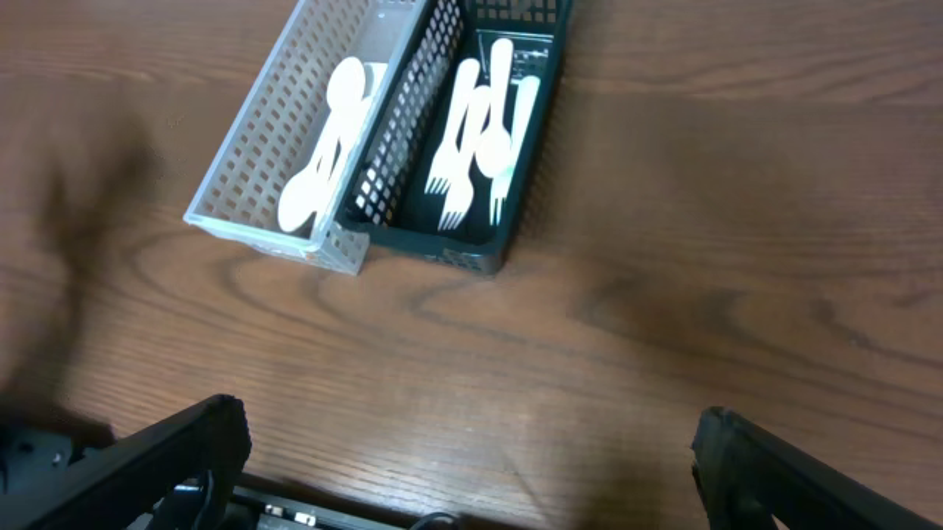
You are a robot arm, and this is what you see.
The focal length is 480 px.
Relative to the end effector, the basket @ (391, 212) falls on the left.
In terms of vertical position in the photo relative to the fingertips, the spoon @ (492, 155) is further up.
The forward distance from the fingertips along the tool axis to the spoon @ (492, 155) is 35.7 cm.
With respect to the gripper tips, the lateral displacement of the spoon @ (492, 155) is 2.0 cm to the right.
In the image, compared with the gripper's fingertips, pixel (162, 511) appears lower.
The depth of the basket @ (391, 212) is 41.5 cm.
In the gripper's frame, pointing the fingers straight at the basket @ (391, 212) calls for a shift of 6.8 cm to the left and 6.1 cm down.
